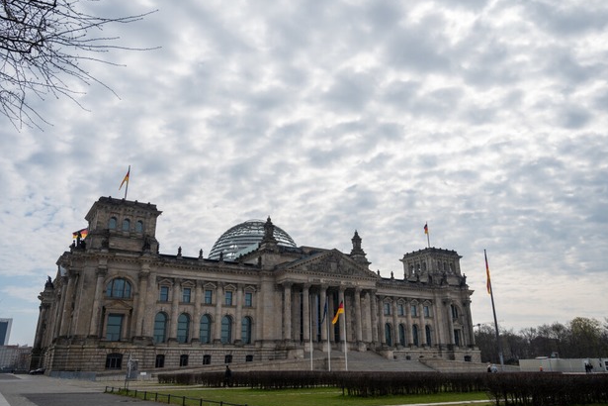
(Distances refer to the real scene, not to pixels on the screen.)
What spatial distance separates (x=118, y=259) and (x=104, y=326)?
8.79 meters

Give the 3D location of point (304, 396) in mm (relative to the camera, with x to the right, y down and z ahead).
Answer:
(58, 12395, 30384)

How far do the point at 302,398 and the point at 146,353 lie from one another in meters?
40.1

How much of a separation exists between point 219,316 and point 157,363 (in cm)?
1102

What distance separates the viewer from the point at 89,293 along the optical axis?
61517 mm

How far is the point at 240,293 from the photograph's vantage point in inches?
2878

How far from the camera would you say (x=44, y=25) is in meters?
8.16

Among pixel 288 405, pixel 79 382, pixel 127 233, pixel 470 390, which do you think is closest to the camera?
pixel 288 405

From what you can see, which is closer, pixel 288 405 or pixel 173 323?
pixel 288 405

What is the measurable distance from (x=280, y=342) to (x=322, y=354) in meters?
6.66

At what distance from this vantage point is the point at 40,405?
75.4ft

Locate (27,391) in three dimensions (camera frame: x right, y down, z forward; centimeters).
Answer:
(-1913, 1301, 3259)

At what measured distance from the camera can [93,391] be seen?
33.4m

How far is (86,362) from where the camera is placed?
5830cm

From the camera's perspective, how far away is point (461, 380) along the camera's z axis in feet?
109

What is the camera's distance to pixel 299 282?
2912 inches

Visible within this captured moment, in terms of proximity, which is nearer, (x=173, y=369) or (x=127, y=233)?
(x=173, y=369)

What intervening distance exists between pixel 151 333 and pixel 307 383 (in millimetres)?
33735

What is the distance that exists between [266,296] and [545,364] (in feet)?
137

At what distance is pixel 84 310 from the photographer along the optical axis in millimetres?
60833

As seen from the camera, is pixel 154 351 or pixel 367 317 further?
pixel 367 317

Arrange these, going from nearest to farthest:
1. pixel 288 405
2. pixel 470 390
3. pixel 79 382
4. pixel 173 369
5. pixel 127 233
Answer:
pixel 288 405, pixel 470 390, pixel 79 382, pixel 173 369, pixel 127 233

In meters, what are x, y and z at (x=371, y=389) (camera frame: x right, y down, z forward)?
(4.22, 11.72, 29.84)
